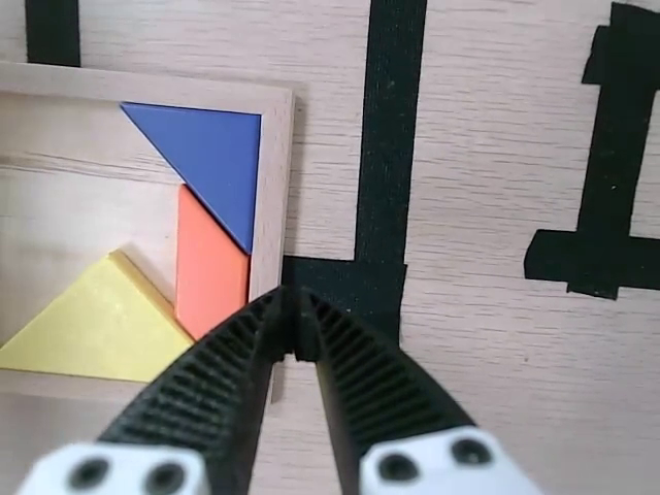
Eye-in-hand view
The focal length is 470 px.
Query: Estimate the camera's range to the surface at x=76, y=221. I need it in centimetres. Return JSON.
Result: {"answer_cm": 17}
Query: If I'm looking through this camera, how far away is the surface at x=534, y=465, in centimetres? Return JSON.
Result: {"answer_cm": 19}
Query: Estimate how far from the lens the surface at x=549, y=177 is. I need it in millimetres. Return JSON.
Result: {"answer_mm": 165}
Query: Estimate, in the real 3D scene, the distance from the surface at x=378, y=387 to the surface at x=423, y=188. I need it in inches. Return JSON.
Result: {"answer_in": 4}
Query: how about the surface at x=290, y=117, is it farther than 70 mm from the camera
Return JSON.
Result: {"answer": true}
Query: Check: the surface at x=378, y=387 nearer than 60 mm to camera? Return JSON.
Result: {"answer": false}
